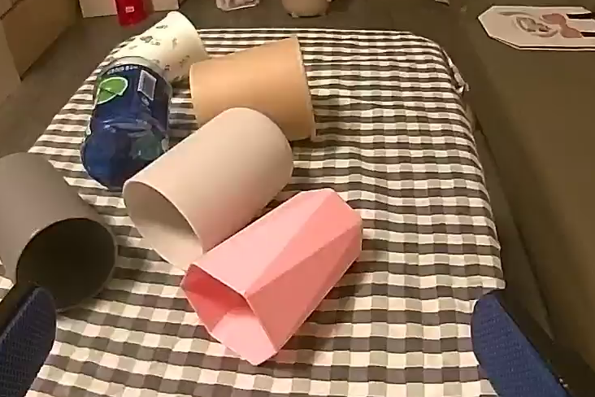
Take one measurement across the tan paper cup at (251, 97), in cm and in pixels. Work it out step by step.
True span: about 8.8 cm
Edge pixels: (193, 110), (308, 86)
Span in pixels = sqrt((308 - 193)^2 + (110 - 86)^2) = 117 px
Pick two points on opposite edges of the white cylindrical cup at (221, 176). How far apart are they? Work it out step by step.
True span: about 11.8 cm
Edge pixels: (143, 236), (281, 132)
Span in pixels = sqrt((281 - 143)^2 + (236 - 132)^2) = 173 px
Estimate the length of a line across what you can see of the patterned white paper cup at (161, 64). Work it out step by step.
True span: about 5.8 cm
Edge pixels: (142, 33), (172, 82)
Span in pixels = sqrt((172 - 142)^2 + (82 - 33)^2) = 57 px
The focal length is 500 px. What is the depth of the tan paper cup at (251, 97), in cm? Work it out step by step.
Depth = focal length * true span / span in pixels = 500 * 8.8 / 117 = 37.6 cm
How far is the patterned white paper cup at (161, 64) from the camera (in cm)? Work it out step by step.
Depth = focal length * true span / span in pixels = 500 * 5.8 / 57 = 50.9 cm
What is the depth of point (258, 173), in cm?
31.6
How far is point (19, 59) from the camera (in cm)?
169.7
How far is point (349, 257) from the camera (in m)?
0.278
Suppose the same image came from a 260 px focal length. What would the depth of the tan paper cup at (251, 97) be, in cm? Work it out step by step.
Depth = focal length * true span / span in pixels = 260 * 8.8 / 117 = 19.6 cm
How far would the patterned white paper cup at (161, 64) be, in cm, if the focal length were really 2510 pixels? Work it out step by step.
Depth = focal length * true span / span in pixels = 2510 * 5.8 / 57 = 255.4 cm
